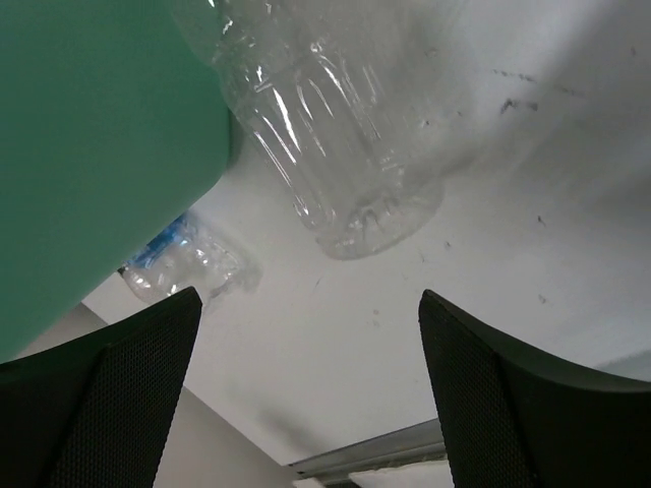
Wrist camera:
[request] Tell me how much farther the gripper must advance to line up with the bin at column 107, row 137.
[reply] Approx. 6.3 cm.
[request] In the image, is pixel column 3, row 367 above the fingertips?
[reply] No.
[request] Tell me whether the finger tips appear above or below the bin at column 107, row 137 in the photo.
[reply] In the photo, the finger tips are below the bin at column 107, row 137.
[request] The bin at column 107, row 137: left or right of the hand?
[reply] For the bin at column 107, row 137, it's left.
